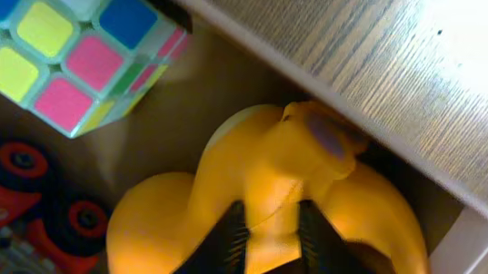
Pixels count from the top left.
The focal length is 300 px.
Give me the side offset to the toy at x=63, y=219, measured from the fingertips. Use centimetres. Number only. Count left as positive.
10.5
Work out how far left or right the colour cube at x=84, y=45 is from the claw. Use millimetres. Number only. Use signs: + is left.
66
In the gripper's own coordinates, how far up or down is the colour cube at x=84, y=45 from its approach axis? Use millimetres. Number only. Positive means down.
-48
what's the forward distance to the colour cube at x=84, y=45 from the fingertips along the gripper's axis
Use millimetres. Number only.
31
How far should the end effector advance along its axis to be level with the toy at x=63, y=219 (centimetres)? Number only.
3.6
